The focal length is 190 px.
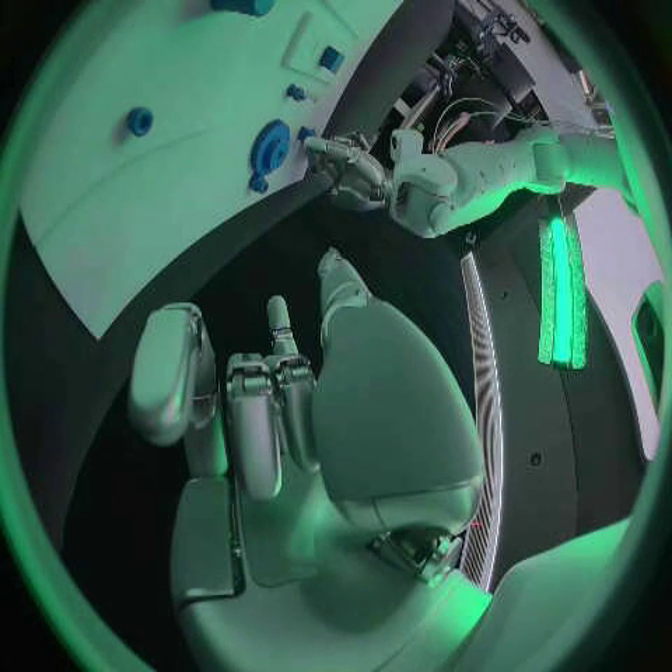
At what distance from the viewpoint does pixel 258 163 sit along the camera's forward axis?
180 mm

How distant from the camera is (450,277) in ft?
6.27

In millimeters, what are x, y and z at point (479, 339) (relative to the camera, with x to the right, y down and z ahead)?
(1484, 29, 1543)

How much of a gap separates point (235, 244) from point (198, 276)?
85mm

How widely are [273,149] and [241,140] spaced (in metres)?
0.04

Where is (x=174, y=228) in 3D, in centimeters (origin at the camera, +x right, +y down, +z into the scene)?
(-15.5, -8.5, 13.9)

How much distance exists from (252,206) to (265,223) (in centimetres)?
8.5

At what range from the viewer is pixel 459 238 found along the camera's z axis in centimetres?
246.3

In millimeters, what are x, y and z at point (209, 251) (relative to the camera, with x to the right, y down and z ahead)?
(-177, -99, 233)

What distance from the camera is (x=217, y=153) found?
128 millimetres

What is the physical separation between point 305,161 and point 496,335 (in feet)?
6.52

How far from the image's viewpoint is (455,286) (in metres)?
1.92

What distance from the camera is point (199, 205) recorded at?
153 mm

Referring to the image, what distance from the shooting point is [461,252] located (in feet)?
8.29

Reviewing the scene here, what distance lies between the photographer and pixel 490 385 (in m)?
1.23

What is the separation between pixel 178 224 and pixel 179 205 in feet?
0.07

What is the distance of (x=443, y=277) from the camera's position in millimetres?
1787

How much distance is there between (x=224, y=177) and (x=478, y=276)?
2.79 meters
